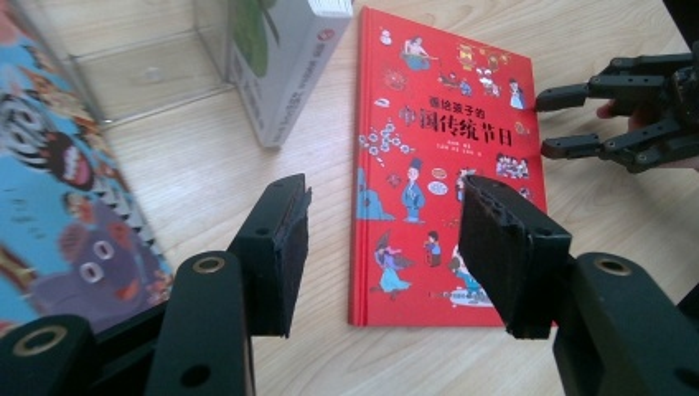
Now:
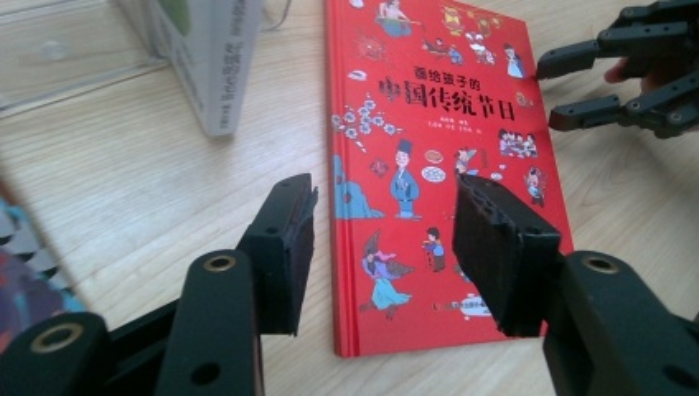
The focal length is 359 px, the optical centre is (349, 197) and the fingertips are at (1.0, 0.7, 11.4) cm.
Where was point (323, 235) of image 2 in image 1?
[344, 231]
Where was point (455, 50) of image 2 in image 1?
[466, 83]
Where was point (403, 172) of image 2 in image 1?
[412, 184]
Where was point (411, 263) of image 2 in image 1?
[413, 258]
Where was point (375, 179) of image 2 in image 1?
[389, 188]
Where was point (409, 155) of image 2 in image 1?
[419, 171]
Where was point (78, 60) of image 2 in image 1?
[169, 82]
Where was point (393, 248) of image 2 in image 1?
[399, 245]
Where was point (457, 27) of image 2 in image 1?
[469, 62]
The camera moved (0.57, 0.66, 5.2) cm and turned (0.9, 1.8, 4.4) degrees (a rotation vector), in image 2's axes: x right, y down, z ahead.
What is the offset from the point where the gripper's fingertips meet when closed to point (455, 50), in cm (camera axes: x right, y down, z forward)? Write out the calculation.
In image 1: (466, 83)
Lens distortion: small
Corrected for the turn = (466, 83) rotated by (-0.9, -1.8, -4.4) degrees = (444, 82)
Shift in y = 82 - 50 = 32 px
Pixels from centre = 82 - 197 = -115 px
Depth = (focal length * move down - pixels from centre * move ahead) / shift = (359 * 0.66 - (-115) * 5.2) / 32 = (236.94 - (-598)) / 32 = 834.94 / 32 = 26.1 cm
Right of the camera = (x - centre x) * depth / focal length = (455 - 349) * 26.1 / 359 = 7.7 cm
Down from the camera = (y - centre y) * depth / focal length = (50 - 197) * 26.1 / 359 = -10.7 cm
Offset = (right, down, depth) - fingertips = (7.7, -10.7, 26.1) - (1.0, 0.7, 11.4) = (6.7, -11.4, 14.7) cm
Between the fingers? no
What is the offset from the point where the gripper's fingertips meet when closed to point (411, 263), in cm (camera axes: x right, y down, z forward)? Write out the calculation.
In image 1: (413, 258)
Lens distortion: small
Corrected for the turn = (413, 258) rotated by (-0.9, -1.8, -4.4) degrees = (406, 259)
Shift in x = 406 - 411 = -5 px, too small to triangulate
Depth by eye ~ 20.1 cm
Right of the camera = (x - centre x) * depth / focal length = (411 - 349) * 20.1 / 359 = 3.5 cm
Down from the camera = (y - centre y) * depth / focal length = (263 - 197) * 20.1 / 359 = 3.7 cm
Offset = (right, down, depth) - fingertips = (3.5, 3.7, 20.1) - (1.0, 0.7, 11.4) = (2.5, 3.0, 8.7) cm
Between the fingers? no
